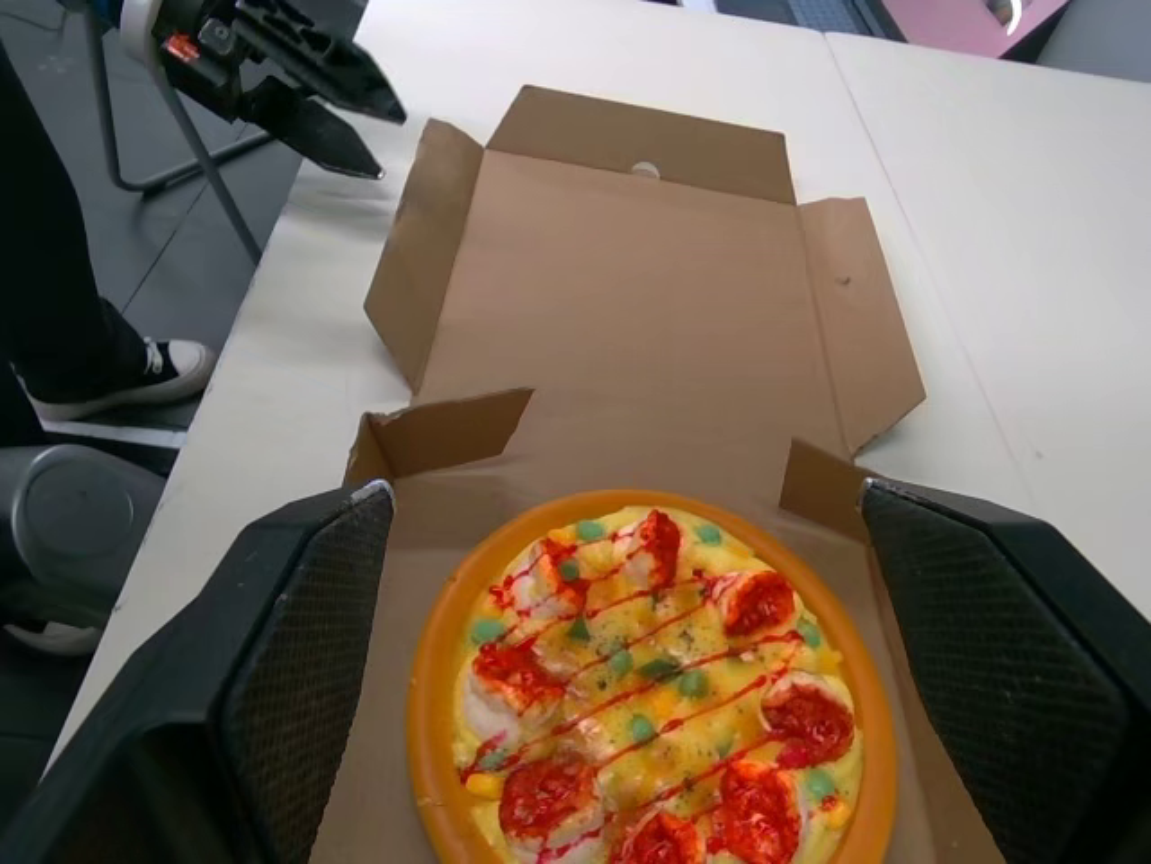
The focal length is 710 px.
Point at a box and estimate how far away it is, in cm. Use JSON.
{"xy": [608, 305], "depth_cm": 38.2}
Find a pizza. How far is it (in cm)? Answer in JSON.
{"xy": [653, 702], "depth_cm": 24.5}
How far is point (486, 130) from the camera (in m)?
0.464
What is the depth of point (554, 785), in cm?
22.2
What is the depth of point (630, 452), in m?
0.326
